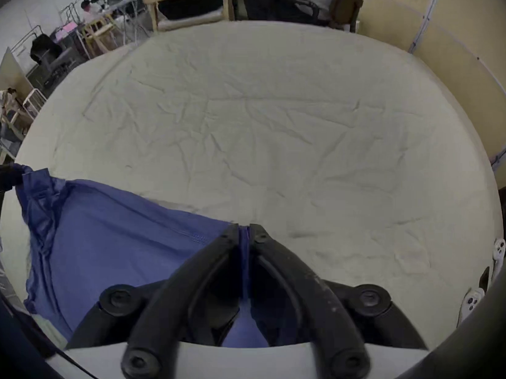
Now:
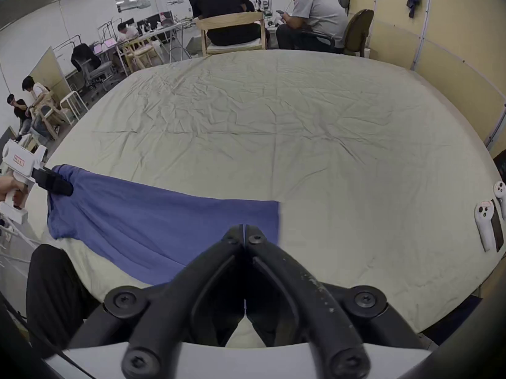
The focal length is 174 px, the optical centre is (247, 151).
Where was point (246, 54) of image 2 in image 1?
[192, 32]
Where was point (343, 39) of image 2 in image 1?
[330, 9]
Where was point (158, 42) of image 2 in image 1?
[123, 18]
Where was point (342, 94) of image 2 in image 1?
[327, 112]
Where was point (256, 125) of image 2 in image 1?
[161, 200]
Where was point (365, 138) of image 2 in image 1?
[353, 227]
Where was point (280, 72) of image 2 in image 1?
[228, 64]
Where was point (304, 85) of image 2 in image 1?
[261, 91]
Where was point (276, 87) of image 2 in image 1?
[213, 98]
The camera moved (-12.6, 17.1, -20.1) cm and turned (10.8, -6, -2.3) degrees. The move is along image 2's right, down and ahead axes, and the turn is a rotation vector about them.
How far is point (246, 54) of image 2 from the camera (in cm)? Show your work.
Match in image 1: (192, 32)
Lens distortion: too large to triangulate
Estimated depth ~ 85.2 cm
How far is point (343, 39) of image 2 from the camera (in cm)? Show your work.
Match in image 1: (330, 9)
Lens distortion: too large to triangulate
Estimated depth ~ 97.0 cm
